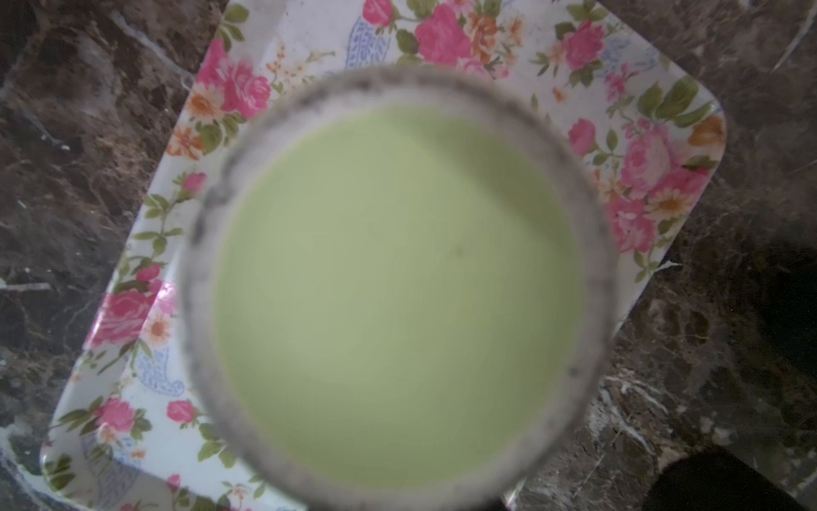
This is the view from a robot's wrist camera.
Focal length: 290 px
Is the floral tray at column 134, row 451 right of the gripper or left of it? -> left
Work out how far the floral tray is from the camera's viewpoint. I need it in cm. No need to be exact. Don't use digits. -> fifteen centimetres
